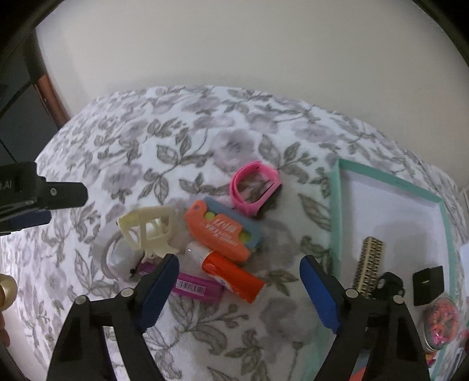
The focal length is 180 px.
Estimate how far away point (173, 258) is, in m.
0.101
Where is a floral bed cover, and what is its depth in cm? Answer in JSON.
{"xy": [205, 122], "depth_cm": 26.9}
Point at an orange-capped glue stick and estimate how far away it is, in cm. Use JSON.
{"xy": [225, 271], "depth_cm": 13.6}
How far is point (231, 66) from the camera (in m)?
0.308
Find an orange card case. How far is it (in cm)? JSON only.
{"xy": [219, 231], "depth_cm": 15.4}
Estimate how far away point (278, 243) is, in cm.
16.8
